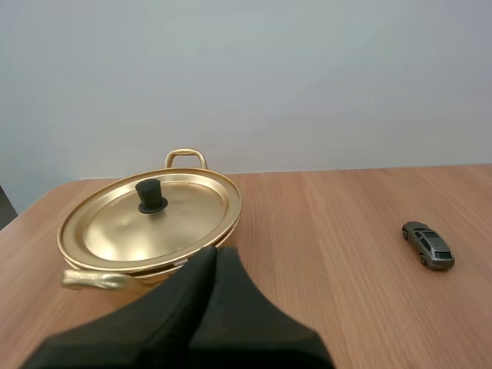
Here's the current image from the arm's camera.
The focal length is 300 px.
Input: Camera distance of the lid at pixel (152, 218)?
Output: 26.8 cm
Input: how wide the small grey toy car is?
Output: 2.6 cm
